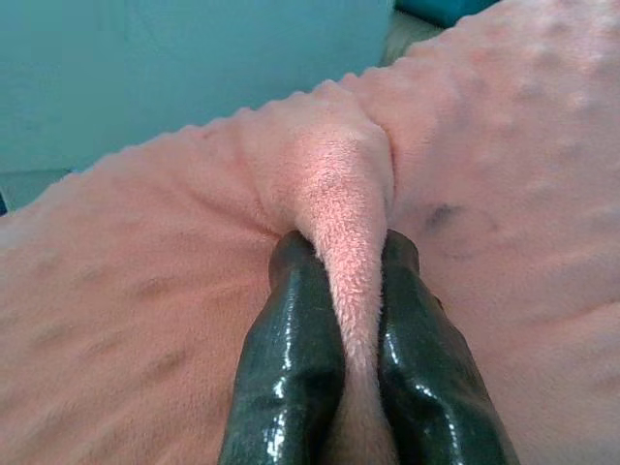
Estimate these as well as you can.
How far away does point x=349, y=104 sit from the point where this was shot? (in mm) Just the number.
119
Which one is more distant from the lens: point x=334, y=54 or point x=175, y=141?
point x=334, y=54
Please compute the straight-line distance between point x=334, y=54 and point x=204, y=213. (in mm) Just the number.
203
Checking: how far is point x=349, y=104 from point x=92, y=258? (in mm) Just the number.
85
Give an estimate of the distance between point x=601, y=298 and point x=232, y=217. (in mm) Just the number.
96
200mm — is point x=204, y=213 closer than that to the camera?
Yep.
Less than 44mm between the lens and point x=92, y=258?
Nope.
